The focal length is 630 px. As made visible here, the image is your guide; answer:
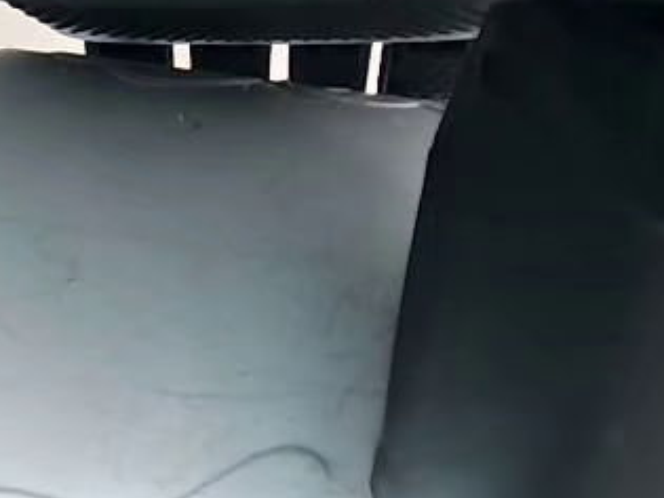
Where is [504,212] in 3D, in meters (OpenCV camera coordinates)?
(0.013, -0.003, 0.051)

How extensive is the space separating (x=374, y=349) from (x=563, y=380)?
2.1 centimetres

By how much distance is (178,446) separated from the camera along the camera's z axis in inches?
2.52

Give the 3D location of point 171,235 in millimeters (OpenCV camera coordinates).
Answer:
(-17, -1, 66)

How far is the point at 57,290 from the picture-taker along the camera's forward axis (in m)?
0.064

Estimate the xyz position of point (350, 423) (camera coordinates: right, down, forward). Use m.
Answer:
(0.002, 0.017, 0.065)

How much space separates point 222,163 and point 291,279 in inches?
0.60

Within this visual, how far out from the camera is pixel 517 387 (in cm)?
5.1

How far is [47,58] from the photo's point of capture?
74mm

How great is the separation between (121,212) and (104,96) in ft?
0.051

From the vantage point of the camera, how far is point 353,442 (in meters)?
0.065

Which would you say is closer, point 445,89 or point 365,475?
point 365,475

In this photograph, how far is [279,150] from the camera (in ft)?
0.229

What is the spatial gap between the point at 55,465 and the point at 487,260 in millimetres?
48

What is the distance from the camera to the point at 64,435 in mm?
64

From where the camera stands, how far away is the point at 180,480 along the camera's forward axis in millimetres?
64

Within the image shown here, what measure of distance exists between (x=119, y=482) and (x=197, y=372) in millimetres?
14

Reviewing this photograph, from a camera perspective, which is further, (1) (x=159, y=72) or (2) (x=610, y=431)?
(1) (x=159, y=72)

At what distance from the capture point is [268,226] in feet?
0.218

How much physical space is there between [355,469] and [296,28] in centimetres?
4.8
